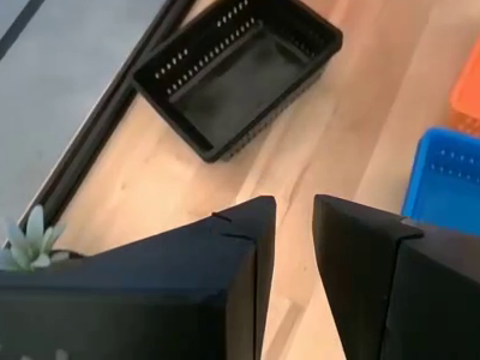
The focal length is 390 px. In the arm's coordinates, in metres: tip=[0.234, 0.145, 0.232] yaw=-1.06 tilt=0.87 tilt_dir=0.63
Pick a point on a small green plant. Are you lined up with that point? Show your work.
Small green plant: at (29, 243)
Spot straight below the gripper: (313, 311)
Gap right in the image ≈ -0.197 m
Gap up in the image ≈ 0.039 m
Image right, in the arm's axes = (cos(yaw), sin(yaw)) = (cos(-1.06), sin(-1.06)) = (0.489, -0.872)
Image up, in the arm's axes = (-sin(yaw), cos(yaw)) = (0.872, 0.489)
Move = gap right * image right + gap up * image up = -0.197 * (0.489, -0.872) + 0.039 * (0.872, 0.489) = (-0.062, 0.191) m
New position = tip + move = (0.234, 0.145) + (-0.062, 0.191) = (0.172, 0.336) m
Length of the move = sqrt((-0.062)^2 + 0.191^2) = 0.201 m
Lined up (within 0.02 m)? 0.201 >= 0.02, so no
